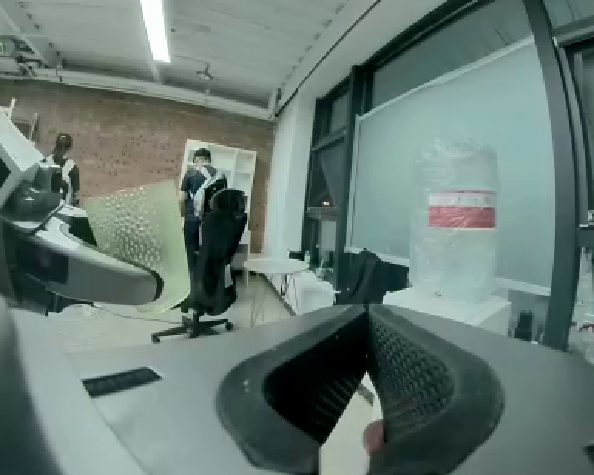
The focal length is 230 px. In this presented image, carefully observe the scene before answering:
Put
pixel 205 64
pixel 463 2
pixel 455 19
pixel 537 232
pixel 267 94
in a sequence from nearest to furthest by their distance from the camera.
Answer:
pixel 537 232, pixel 463 2, pixel 455 19, pixel 205 64, pixel 267 94

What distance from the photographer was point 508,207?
0.757 metres

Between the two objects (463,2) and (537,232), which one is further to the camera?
(463,2)

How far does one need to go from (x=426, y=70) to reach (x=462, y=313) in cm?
164.2

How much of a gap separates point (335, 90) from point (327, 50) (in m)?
0.647

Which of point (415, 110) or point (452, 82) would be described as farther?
point (415, 110)

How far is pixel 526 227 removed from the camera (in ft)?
2.236

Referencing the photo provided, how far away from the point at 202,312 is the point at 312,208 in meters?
1.586

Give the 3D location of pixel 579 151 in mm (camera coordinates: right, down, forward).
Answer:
(986, -263, 397)

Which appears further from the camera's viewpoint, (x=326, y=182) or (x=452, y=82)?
(x=326, y=182)

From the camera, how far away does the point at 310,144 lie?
9.254ft

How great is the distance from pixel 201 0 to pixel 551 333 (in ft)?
10.806

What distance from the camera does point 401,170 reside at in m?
1.438

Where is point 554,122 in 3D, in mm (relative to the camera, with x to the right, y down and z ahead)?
(950, -404, 454)

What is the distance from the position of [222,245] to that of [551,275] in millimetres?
1818

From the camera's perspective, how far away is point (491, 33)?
27.09 inches

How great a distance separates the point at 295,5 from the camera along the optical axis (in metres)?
1.484

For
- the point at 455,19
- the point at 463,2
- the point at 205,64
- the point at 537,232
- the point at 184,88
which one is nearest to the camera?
the point at 537,232

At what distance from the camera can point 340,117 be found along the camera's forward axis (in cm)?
238.7

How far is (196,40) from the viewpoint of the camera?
206.6 cm

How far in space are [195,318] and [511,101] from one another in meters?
2.436

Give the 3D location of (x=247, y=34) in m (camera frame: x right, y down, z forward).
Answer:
(-0.663, -2.038, 1.945)

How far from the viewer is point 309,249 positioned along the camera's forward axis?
284.0cm
